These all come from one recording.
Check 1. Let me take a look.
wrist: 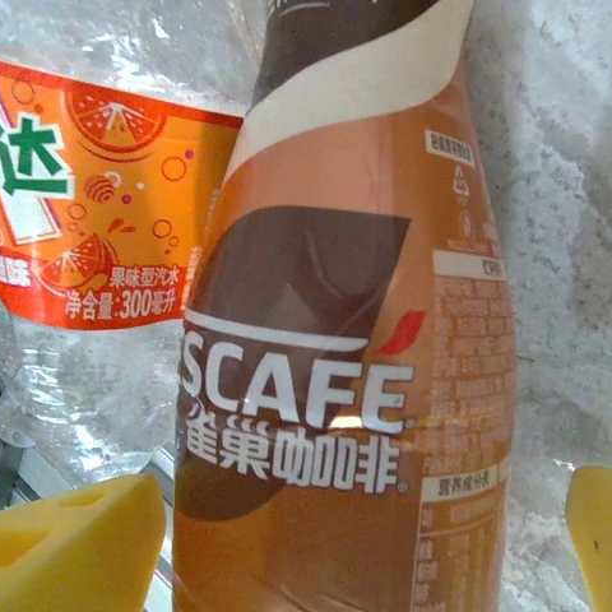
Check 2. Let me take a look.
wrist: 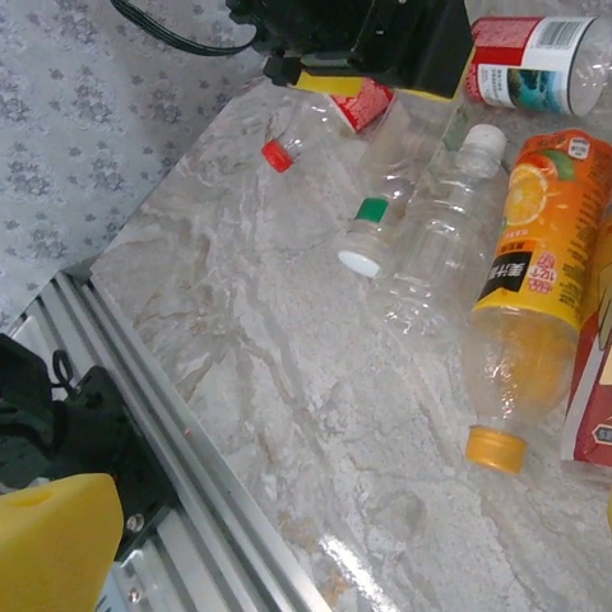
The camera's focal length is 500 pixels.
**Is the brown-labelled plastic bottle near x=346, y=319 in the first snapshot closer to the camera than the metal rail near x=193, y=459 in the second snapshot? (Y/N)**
Y.

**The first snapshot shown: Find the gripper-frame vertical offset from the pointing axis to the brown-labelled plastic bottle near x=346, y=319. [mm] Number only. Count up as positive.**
43

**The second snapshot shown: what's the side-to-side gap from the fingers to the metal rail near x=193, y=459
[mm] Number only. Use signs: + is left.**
137

